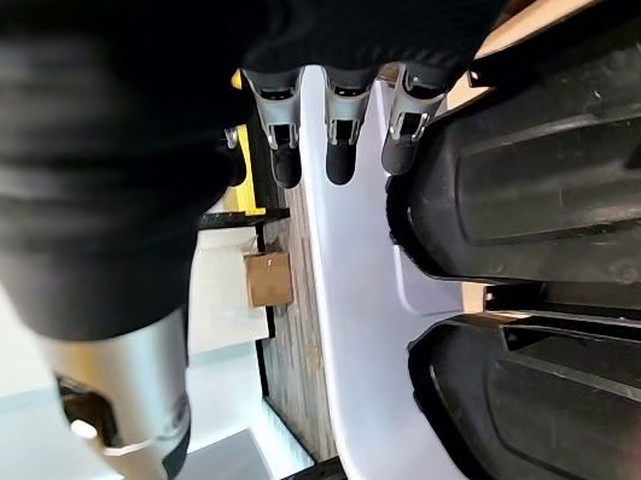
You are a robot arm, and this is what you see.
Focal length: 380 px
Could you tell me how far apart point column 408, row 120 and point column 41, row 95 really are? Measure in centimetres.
Roughly 11.6 cm.
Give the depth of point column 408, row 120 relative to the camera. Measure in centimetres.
Roughly 13.8 cm.
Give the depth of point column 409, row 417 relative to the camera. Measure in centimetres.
Roughly 34.5 cm.
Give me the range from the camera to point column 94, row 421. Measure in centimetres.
Roughly 6.8 cm.
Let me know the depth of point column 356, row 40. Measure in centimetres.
Roughly 7.5 cm.
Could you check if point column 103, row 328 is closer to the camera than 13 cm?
Yes.
